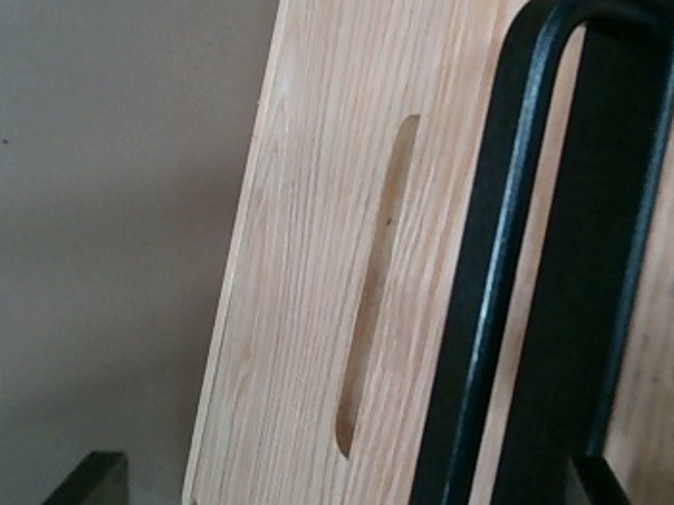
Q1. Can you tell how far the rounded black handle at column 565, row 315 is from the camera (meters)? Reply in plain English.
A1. 0.170 m, roughly.

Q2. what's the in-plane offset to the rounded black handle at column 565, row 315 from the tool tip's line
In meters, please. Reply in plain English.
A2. 0.051 m to the right and 0.022 m up.

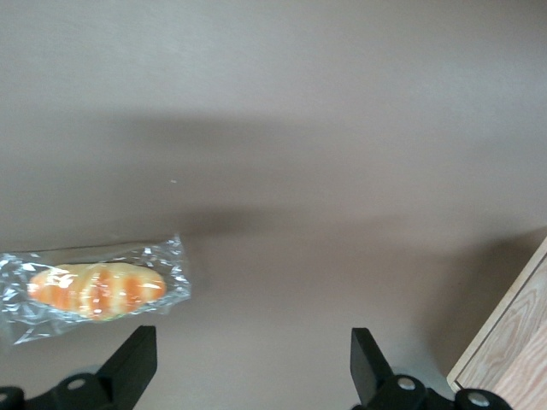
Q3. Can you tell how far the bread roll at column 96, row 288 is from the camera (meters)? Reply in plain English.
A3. 0.366 m, roughly.

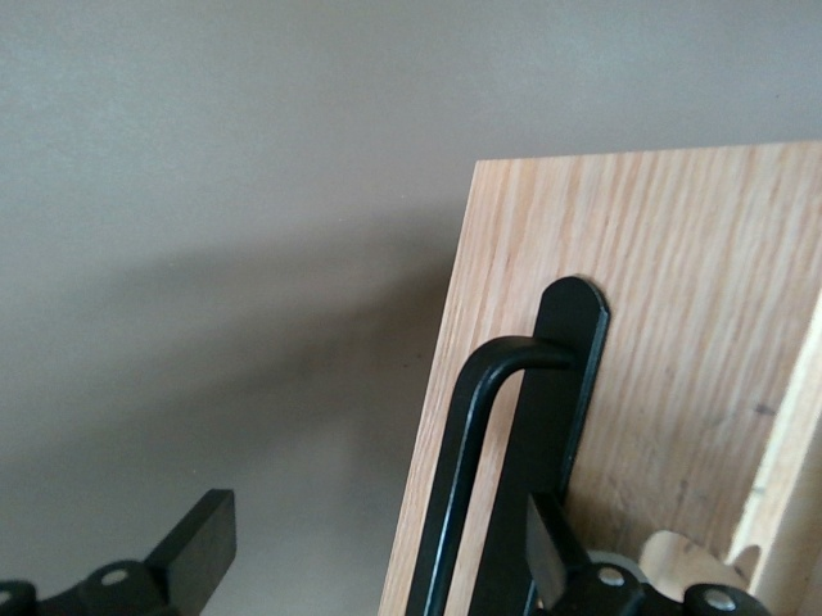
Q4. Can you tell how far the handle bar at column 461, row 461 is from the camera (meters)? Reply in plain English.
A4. 0.156 m, roughly.

